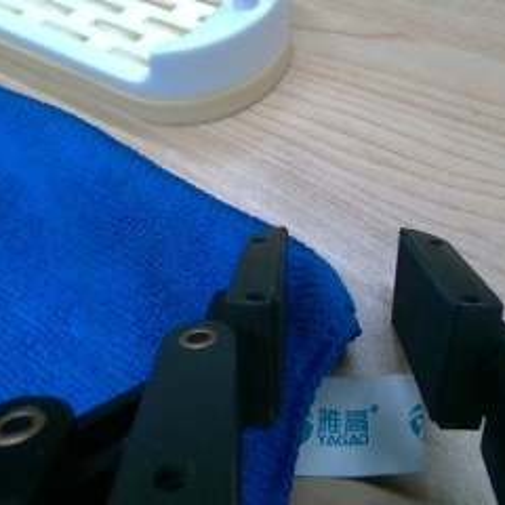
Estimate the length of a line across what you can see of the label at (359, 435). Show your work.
Real size: about 2.0 cm
Edges: (359, 377), (359, 476)
Size in pixels = 476 - 377 = 99 px
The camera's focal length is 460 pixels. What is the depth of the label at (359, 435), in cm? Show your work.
Depth = focal length * real size / size in pixels = 460 * 2.0 / 99 = 9.3 cm
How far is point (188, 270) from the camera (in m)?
0.111
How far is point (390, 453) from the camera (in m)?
0.094
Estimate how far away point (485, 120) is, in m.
0.138
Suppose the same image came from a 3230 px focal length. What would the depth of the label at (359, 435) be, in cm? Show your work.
Depth = focal length * real size / size in pixels = 3230 * 2.0 / 99 = 65.3 cm
